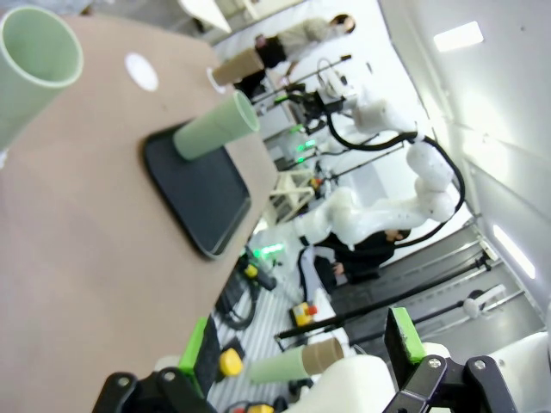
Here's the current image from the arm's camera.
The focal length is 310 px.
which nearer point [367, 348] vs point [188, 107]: point [188, 107]
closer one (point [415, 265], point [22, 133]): point [22, 133]
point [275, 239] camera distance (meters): 1.1
